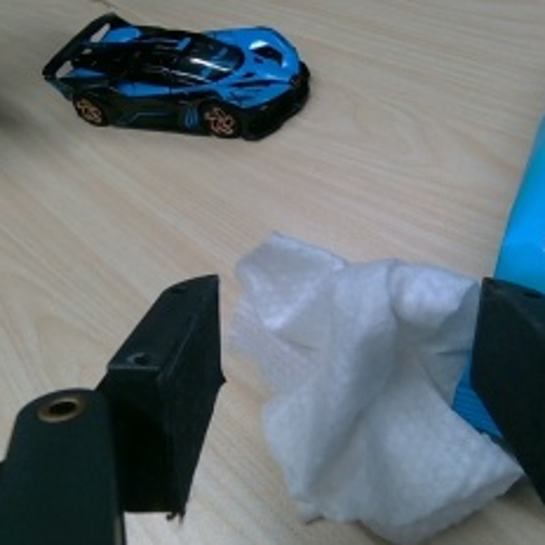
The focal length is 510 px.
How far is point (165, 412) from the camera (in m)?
0.070
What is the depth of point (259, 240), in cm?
21.9
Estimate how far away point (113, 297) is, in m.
0.217
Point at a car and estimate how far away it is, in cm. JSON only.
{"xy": [184, 69], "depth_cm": 26.9}
